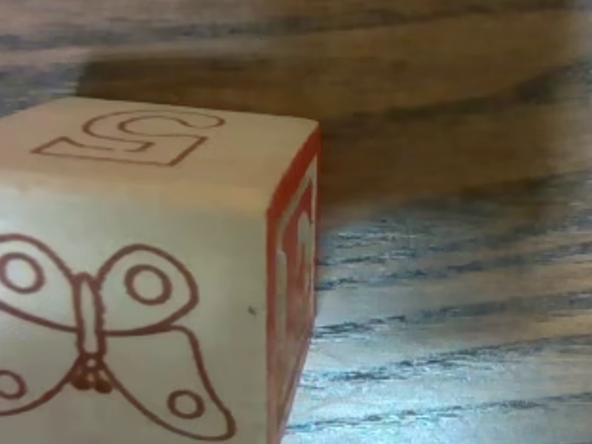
1. The spot at (460, 4) — depth? Answer in centimetres. Just the number.
6.8
2. what's the real distance the spot at (80, 95) to the spot at (111, 12)
Answer in centimetres. Just the number.
1.1
3. Using depth, how far is the spot at (566, 6) from the spot at (35, 0)? Answer in centimetres. Just the number.
6.0
4. Estimate how far from the lens the spot at (80, 95) is. Answer in centimetres. Just the number.
8.0
5. Tell me how far into the scene the spot at (566, 6) sits, measured from the camera. Answer in centimetres. Just the number.
6.6
6. I want to know how far the spot at (374, 205) is from the camera. Answer in centimetres. Just the number.
7.8
7. How far back from the lens is the spot at (25, 21)? Answer in centimetres. Just the number.
7.8
